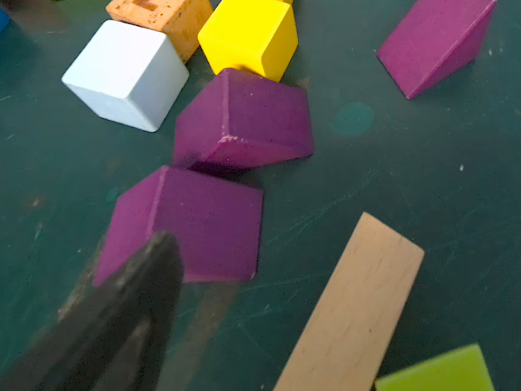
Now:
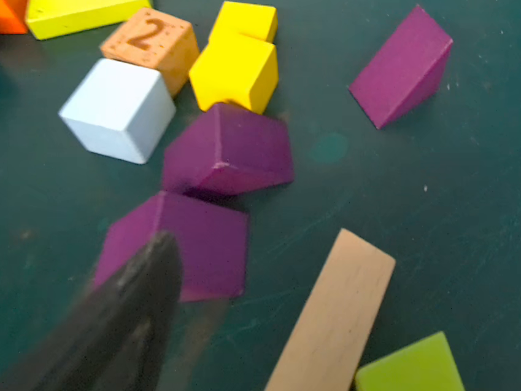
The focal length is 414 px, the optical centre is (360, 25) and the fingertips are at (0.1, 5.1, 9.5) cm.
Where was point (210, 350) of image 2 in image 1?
[219, 337]
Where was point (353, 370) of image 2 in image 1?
[373, 376]
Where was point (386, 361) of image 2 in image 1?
[409, 373]
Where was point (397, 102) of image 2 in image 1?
[430, 69]
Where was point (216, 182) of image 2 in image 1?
[225, 157]
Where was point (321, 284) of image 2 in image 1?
[338, 275]
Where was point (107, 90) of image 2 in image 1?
[111, 54]
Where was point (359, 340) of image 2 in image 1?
[380, 341]
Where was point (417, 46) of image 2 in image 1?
[454, 5]
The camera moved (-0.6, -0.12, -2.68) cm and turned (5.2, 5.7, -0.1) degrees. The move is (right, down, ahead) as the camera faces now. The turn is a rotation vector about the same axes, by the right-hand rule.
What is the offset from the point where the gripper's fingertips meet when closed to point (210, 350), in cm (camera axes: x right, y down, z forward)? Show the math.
In image 1: (219, 337)
Lens distortion: small
Corrected for the turn = (219, 337) rotated by (-5.2, -5.7, 0.1) degrees = (157, 416)
Shift in y = 416 - 350 = 66 px
Pixels from centre = 416 - 25 = 391 px
Depth = (focal length * move down - pixels from centre * move ahead) / shift = (414 * (-0.12) - 391 * (-2.68)) / 66 = (-49.68 - (-1047.88)) / 66 = 998.2 / 66 = 15.1 cm
Right of the camera ~ -5.5 cm
Down from the camera ~ 11.0 cm
Offset = (right, down, depth) - fingertips = (-5.5, 11.0, 15.1) - (0.1, 5.1, 9.5) = (-5.6, 5.9, 5.6) cm
Is that point where the fingertips would close? no
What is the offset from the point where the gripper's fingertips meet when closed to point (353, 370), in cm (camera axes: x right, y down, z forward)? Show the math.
In image 1: (373, 376)
Lens distortion: small
Corrected for the turn = (373, 376) rotated by (-5.2, -5.7, 0.1) degrees = (330, 447)
Shift in y = 447 - 370 = 77 px
Pixels from centre = 447 - 25 = 422 px
Depth = (focal length * move down - pixels from centre * move ahead) / shift = (414 * (-0.12) - 422 * (-2.68)) / 77 = (-49.68 - (-1130.96)) / 77 = 1081.28 / 77 = 14.0 cm
Right of the camera ~ -0.2 cm
Down from the camera ~ 10.9 cm
Offset = (right, down, depth) - fingertips = (-0.2, 10.9, 14.0) - (0.1, 5.1, 9.5) = (-0.3, 5.8, 4.5) cm
Is that point where the fingertips would close? no
